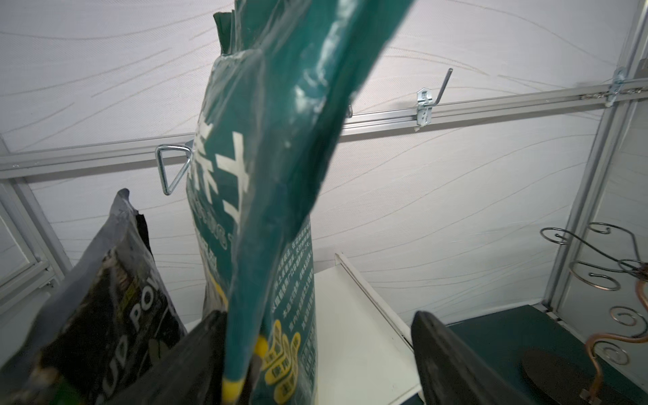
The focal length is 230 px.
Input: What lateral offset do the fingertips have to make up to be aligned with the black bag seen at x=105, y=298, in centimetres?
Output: Best guess: 9.9 centimetres left.
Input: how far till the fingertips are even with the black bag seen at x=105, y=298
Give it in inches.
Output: Around 0.4 inches forward.
